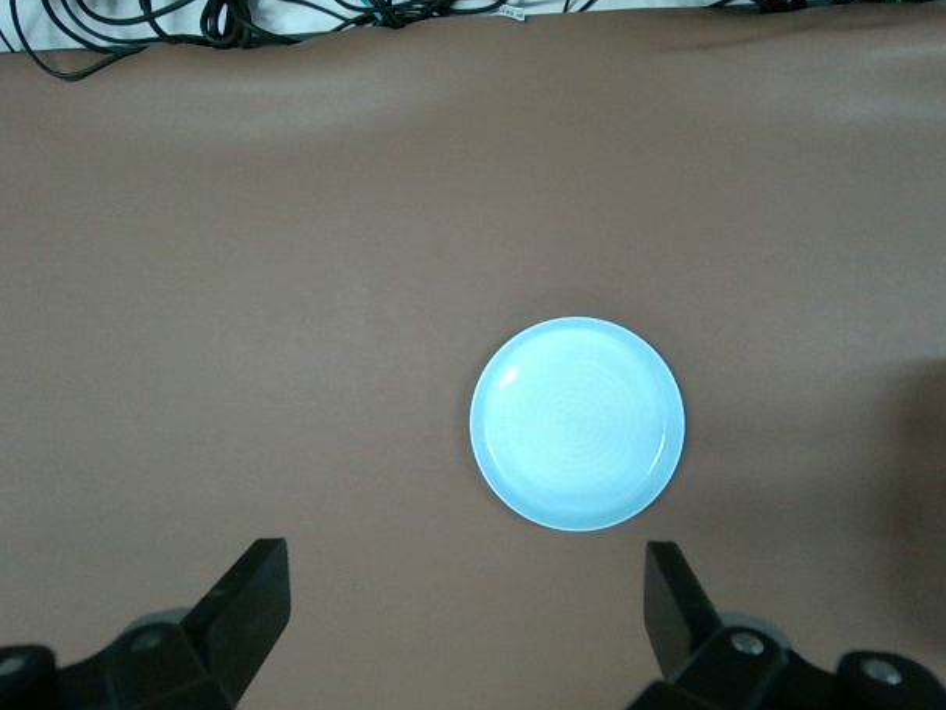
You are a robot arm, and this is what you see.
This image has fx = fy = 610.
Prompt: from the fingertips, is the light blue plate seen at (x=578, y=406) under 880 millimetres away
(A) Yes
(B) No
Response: (A)

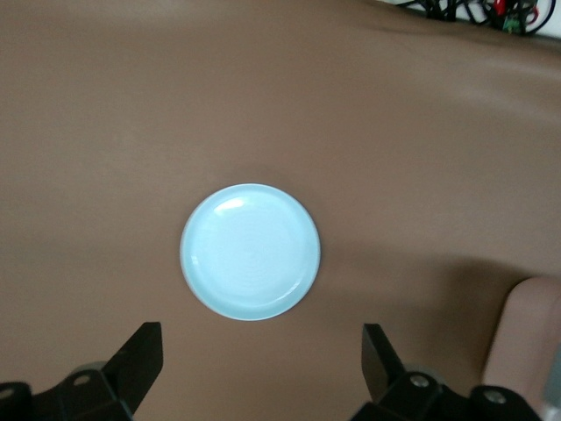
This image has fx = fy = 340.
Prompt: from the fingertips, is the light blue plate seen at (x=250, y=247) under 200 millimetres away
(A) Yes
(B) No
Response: (B)

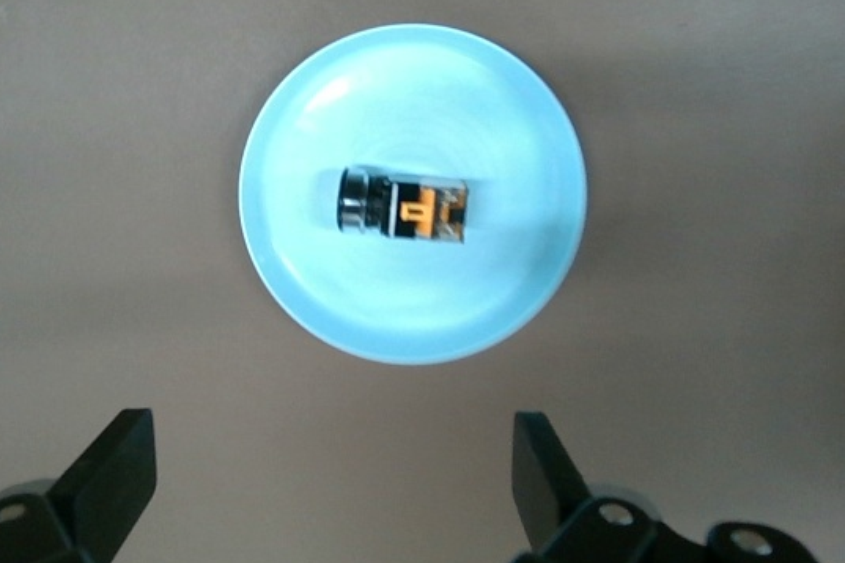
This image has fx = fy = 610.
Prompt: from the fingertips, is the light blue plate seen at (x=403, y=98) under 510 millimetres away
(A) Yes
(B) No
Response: (A)

